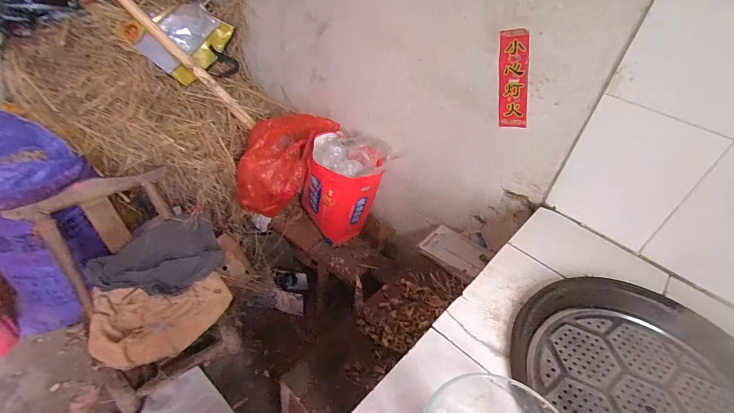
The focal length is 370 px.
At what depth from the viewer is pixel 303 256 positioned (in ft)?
5.673

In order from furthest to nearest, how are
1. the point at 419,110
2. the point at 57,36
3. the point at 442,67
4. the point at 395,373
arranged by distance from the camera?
the point at 57,36 > the point at 419,110 > the point at 442,67 > the point at 395,373

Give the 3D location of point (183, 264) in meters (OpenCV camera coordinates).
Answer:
(-0.692, 0.219, 1.396)

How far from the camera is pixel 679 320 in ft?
2.676

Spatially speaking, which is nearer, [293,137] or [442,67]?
[442,67]

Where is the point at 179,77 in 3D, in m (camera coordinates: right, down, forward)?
(-0.756, -0.521, 1.492)

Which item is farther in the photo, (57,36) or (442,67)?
(57,36)

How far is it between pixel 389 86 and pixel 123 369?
4.391ft

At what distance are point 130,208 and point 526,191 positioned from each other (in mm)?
1607

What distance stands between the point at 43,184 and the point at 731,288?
1939 mm

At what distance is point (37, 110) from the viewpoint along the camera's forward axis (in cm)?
131.1

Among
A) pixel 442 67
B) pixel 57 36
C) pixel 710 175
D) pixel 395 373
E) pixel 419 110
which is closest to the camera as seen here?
pixel 395 373

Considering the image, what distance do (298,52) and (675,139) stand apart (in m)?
1.340

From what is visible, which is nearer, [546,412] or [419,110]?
[546,412]

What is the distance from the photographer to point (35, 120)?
1334 mm

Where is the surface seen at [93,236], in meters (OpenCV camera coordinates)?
(-0.979, 0.109, 1.325)

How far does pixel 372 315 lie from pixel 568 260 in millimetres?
546

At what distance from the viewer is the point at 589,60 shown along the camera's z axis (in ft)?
2.876

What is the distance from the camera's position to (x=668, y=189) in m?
0.891

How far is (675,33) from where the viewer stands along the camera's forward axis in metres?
0.755

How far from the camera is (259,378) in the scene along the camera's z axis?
1.534 metres

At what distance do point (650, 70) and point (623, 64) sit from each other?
5.4 centimetres

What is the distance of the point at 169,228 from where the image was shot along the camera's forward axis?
1338mm
